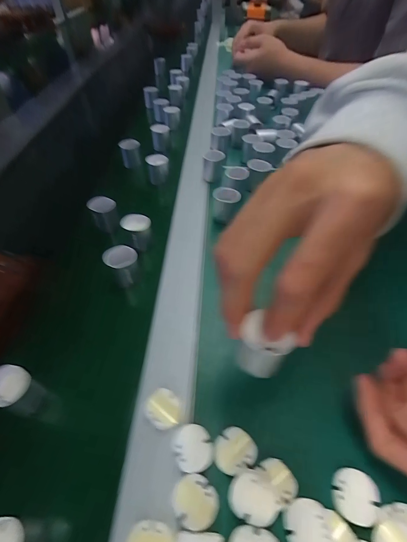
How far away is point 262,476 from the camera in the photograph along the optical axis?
184 mm

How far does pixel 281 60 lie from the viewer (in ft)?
2.064

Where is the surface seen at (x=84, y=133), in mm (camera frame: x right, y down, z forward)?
(-604, -700, 1415)

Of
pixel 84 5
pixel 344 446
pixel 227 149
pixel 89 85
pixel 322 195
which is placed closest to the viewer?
pixel 322 195

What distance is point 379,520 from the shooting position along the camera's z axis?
0.168 m

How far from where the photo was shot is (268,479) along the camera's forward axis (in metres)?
0.183

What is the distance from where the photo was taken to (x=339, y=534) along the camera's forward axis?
6.53 inches

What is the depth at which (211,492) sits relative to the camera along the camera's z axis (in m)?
0.179

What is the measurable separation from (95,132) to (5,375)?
1.496 metres

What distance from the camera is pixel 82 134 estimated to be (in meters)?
1.416

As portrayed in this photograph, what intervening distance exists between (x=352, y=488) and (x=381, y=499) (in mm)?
17

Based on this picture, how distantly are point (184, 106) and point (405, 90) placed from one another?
624mm

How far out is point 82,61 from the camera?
1.332 m

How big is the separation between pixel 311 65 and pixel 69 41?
1.156m

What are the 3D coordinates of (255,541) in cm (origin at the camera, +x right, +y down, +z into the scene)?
(3.0, 15.7, 16.1)

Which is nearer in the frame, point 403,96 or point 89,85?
point 403,96

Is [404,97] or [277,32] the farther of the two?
[277,32]

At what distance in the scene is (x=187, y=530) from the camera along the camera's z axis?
6.58 inches

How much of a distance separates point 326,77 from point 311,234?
77.7 cm

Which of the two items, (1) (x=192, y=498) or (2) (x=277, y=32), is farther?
(2) (x=277, y=32)

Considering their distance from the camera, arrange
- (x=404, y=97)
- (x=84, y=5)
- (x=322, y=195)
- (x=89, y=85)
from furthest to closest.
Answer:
(x=84, y=5) → (x=89, y=85) → (x=404, y=97) → (x=322, y=195)

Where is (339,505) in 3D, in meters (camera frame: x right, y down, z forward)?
(0.085, 0.148, 0.175)

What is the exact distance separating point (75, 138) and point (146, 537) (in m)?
1.624
